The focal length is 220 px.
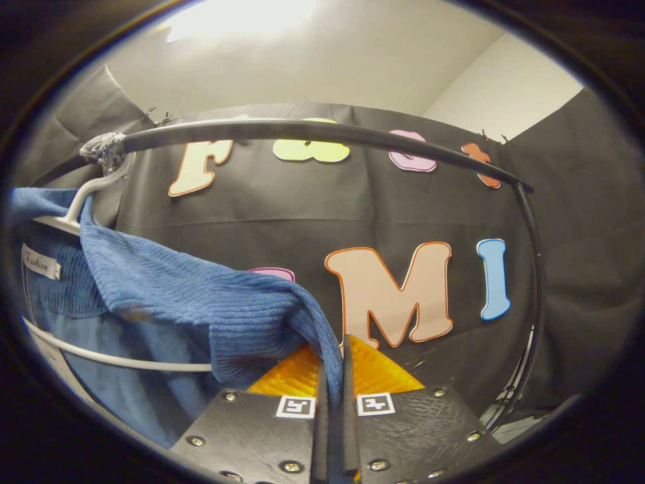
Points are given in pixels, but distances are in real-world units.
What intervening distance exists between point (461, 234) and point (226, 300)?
2.044ft

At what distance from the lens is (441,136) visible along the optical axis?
0.753 metres

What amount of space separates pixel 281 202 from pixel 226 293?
419 millimetres

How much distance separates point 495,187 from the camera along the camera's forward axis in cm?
63.5

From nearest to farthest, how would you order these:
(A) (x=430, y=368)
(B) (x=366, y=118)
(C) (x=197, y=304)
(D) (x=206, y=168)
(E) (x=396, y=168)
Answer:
(C) (x=197, y=304), (A) (x=430, y=368), (D) (x=206, y=168), (E) (x=396, y=168), (B) (x=366, y=118)

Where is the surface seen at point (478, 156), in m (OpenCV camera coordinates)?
(0.717, -0.463, 0.729)

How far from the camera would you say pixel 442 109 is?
1443 millimetres

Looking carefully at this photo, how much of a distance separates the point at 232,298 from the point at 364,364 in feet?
0.284

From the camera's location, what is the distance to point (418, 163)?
0.622m

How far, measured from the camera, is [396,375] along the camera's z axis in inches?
3.22

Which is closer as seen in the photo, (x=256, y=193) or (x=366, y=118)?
(x=256, y=193)

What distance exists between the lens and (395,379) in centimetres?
7.8

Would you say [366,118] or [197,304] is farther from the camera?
[366,118]

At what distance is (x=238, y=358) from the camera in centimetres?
10.4

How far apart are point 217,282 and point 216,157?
0.578m

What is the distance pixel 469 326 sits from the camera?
0.451 meters

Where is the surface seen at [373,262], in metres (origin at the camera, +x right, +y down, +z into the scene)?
(0.111, 0.051, 0.461)
